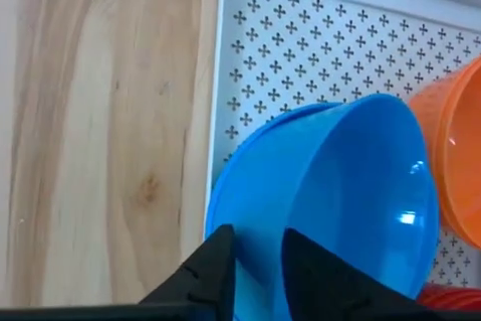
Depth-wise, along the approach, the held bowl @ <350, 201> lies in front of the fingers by 5.6 cm.
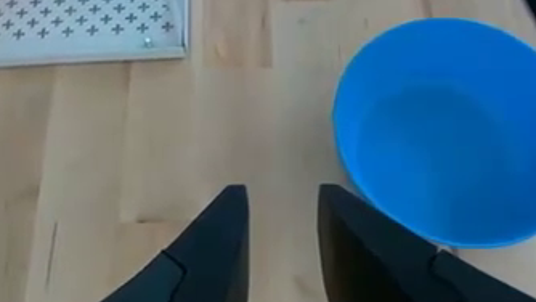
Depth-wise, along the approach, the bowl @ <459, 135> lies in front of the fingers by 17.7 cm.
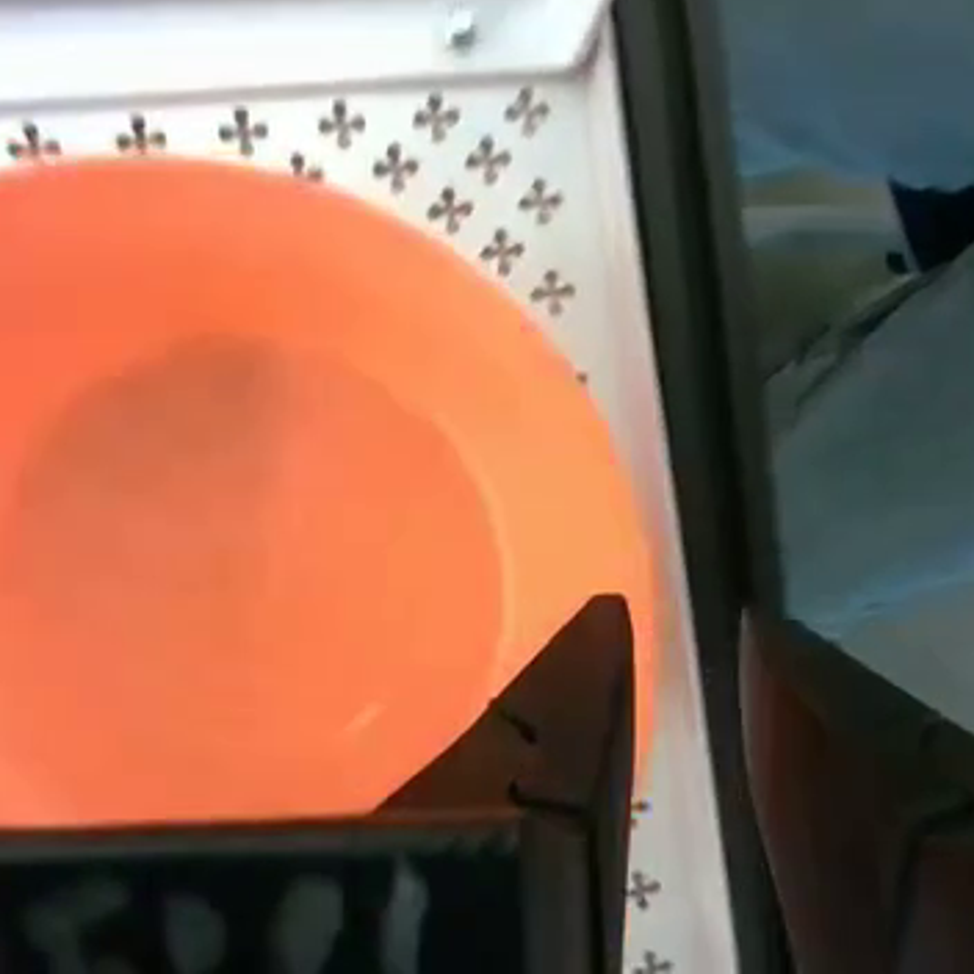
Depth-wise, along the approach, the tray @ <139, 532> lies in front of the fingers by 3.3 cm.
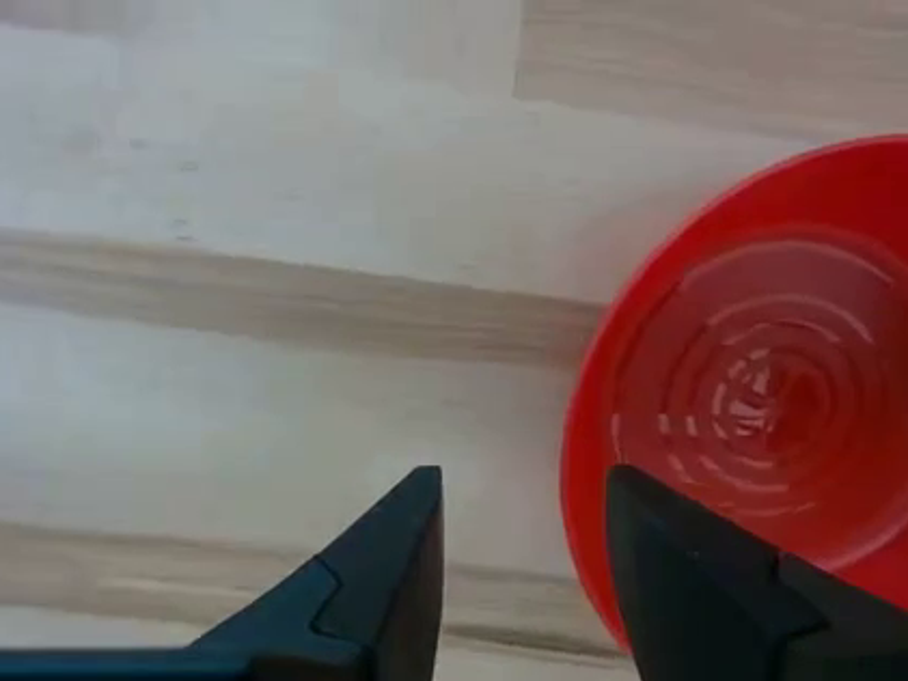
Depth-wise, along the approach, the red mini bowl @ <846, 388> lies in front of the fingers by 6.7 cm.
